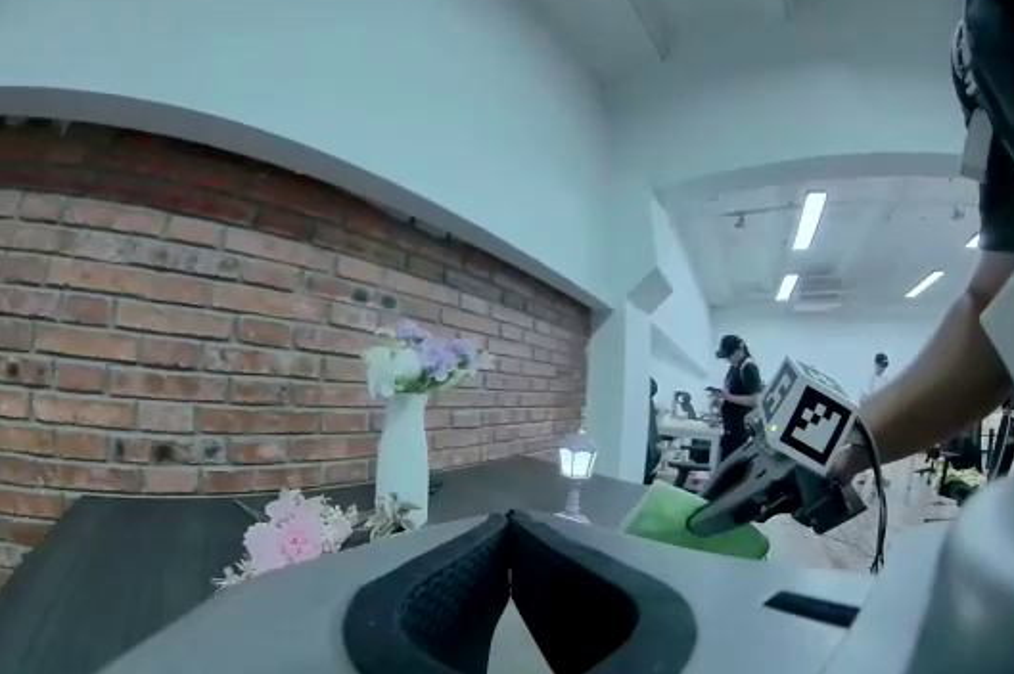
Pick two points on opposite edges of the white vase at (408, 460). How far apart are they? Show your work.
True span ≈ 8.1 cm
Edge pixels: (378, 460), (426, 460)
Apparent span = 426 - 378 = 48 px
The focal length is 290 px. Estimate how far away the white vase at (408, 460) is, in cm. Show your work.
Distance = focal length * true span / apparent span = 290 * 8.1 / 48 = 48.9 cm
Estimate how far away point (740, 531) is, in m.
0.23
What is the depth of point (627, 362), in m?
1.32
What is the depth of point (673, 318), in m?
2.25
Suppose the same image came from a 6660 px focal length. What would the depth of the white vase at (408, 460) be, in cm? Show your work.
Distance = focal length * true span / apparent span = 6660 * 8.1 / 48 = 1123.9 cm
